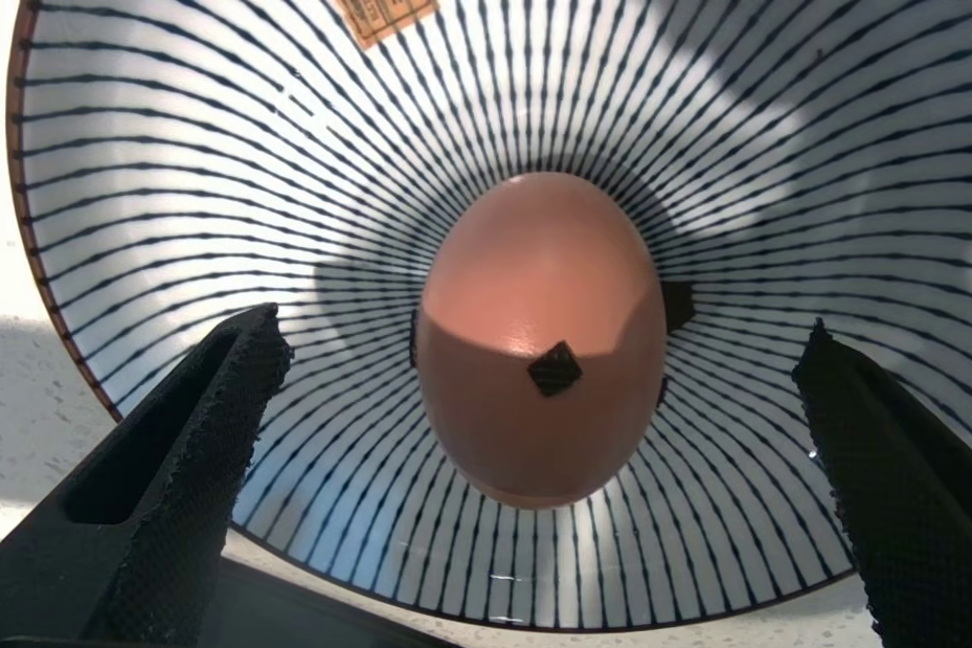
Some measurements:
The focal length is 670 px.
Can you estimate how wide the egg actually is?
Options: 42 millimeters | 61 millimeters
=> 42 millimeters
